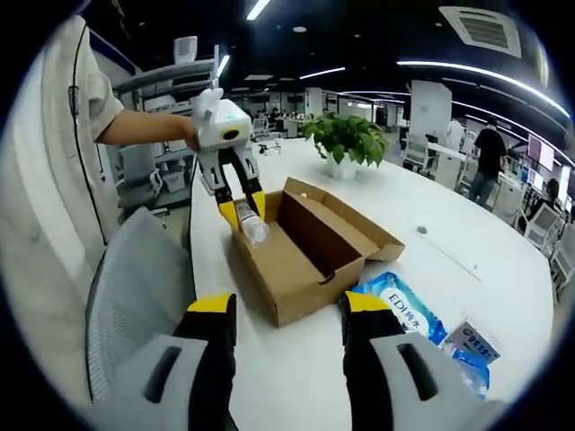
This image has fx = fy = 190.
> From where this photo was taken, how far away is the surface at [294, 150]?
54.0 inches
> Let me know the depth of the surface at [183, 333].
2.4 inches
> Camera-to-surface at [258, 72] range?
187.6 inches
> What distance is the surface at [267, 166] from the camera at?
39.7 inches
